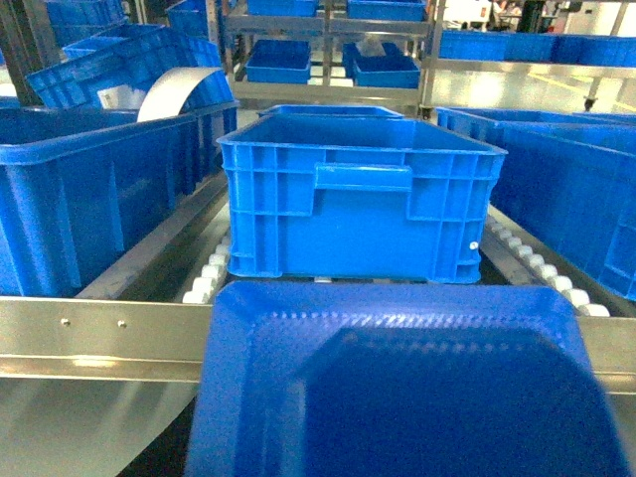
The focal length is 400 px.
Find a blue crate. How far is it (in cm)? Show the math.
Location: (323, 184)
Edge pixels: (230, 194), (487, 201)
Size in the image = sqrt((487 - 230)**2 + (201 - 194)**2) = 257 px
Actual size ~ 29.0 cm
Depth = focal length * actual size / size in the image = 400 * 29.0 / 257 = 45.1 cm
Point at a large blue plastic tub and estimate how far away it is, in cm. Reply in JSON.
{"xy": [86, 188], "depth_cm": 43.5}
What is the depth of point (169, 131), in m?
0.663
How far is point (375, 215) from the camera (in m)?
0.457
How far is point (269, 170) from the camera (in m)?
0.431
